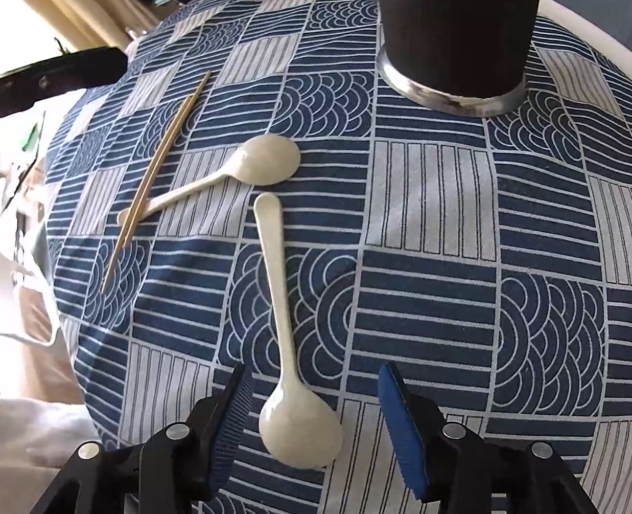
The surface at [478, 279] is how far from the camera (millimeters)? Its depth is about 145 mm.
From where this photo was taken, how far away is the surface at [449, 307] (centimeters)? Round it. Somewhere near 14 cm.
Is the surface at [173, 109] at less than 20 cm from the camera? No
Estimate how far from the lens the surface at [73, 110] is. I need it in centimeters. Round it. It's about 38 cm away.
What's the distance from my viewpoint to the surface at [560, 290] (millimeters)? The camera is 130 mm from the surface at [560, 290].
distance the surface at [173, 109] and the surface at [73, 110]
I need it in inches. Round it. It comes to 13 in.
